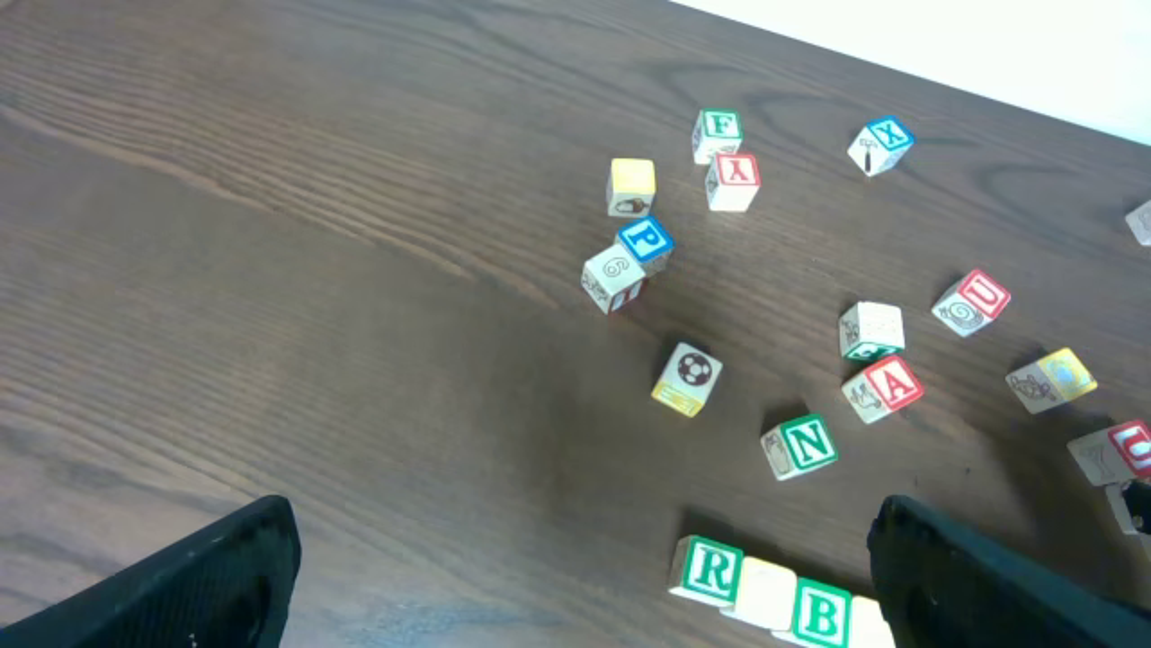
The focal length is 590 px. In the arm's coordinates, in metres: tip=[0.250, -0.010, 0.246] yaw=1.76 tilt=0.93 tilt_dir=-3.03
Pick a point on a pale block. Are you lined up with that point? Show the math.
Pale block: at (614, 278)
Going straight down, the gripper lands at: (524, 592)
Error right in the picture ≈ 0.048 m
Error up in the picture ≈ 0.185 m
Picture right, in the arm's axes = (cos(yaw), sin(yaw)) = (cos(1.76), sin(1.76)) = (-0.188, 0.982)
Picture up, in the arm's axes = (-sin(yaw), cos(yaw)) = (-0.982, -0.188)
Move = error right × picture right + error up × picture up = 0.048 × (-0.188, 0.982) + 0.185 × (-0.982, -0.188) = (-0.191, 0.012) m
Target = tip + move = (0.250, -0.010) + (-0.191, 0.012) = (0.059, 0.002) m
Length of the move = √((-0.191)² + 0.012²) = 0.191 m
Lined up (within 0.02 m)? 0.191 ≥ 0.02, so no
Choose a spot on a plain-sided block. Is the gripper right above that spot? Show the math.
Plain-sided block: at (869, 323)
Going straight down, the gripper lands at: (524, 592)
Error right in the picture ≈ 0.216 m
Error up in the picture ≈ 0.162 m
Picture right, in the arm's axes = (cos(yaw), sin(yaw)) = (cos(1.76), sin(1.76)) = (-0.188, 0.982)
Picture up, in the arm's axes = (-sin(yaw), cos(yaw)) = (-0.982, -0.188)
Move = error right × picture right + error up × picture up = 0.216 × (-0.188, 0.982) + 0.162 × (-0.982, -0.188) = (-0.200, 0.182) m
Target = tip + move = (0.250, -0.010) + (-0.200, 0.182) = (0.050, 0.172) m
Length of the move = √((-0.200)² + 0.182²) = 0.270 m
Lined up (within 0.02 m)? 0.270 ≥ 0.02, so no
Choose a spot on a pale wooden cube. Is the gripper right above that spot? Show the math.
Pale wooden cube: at (689, 377)
Going straight down, the gripper lands at: (524, 592)
Error right in the picture ≈ 0.093 m
Error up in the picture ≈ 0.119 m
Picture right, in the arm's axes = (cos(yaw), sin(yaw)) = (cos(1.76), sin(1.76)) = (-0.188, 0.982)
Picture up, in the arm's axes = (-sin(yaw), cos(yaw)) = (-0.982, -0.188)
Move = error right × picture right + error up × picture up = 0.093 × (-0.188, 0.982) + 0.119 × (-0.982, -0.188) = (-0.134, 0.069) m
Target = tip + move = (0.250, -0.010) + (-0.134, 0.069) = (0.116, 0.059) m
Length of the move = √((-0.134)² + 0.069²) = 0.151 m
Lined up (within 0.02 m)? 0.151 ≥ 0.02, so no
